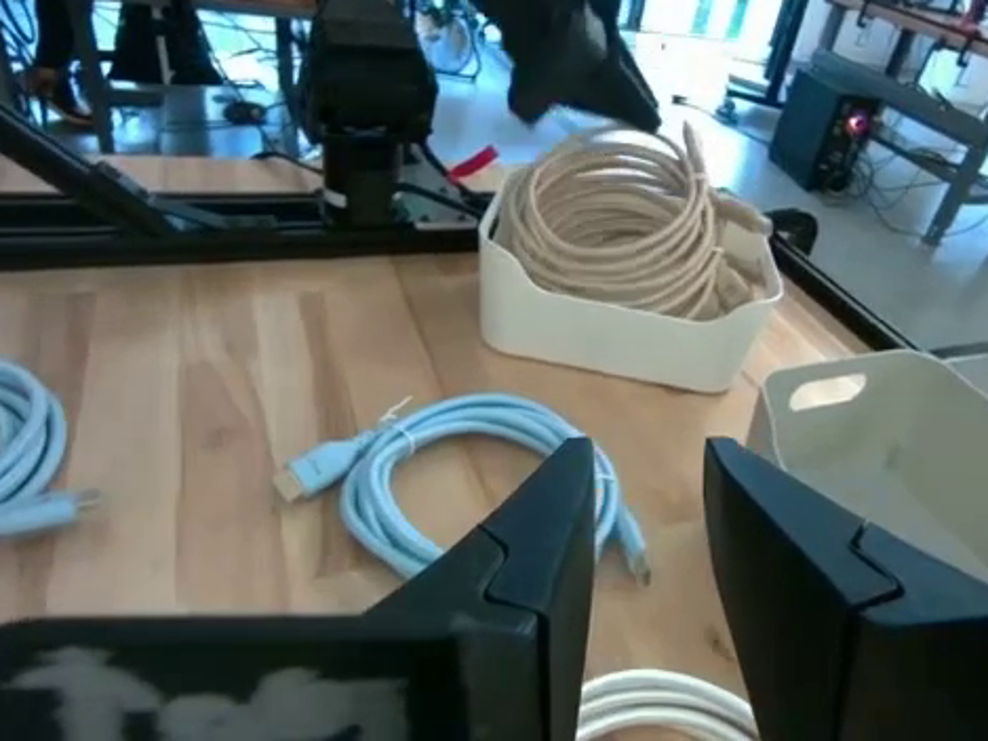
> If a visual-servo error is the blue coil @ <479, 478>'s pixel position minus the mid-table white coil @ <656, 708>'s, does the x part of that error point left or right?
Left
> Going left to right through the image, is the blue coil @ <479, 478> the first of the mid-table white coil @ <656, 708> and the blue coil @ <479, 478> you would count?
Yes
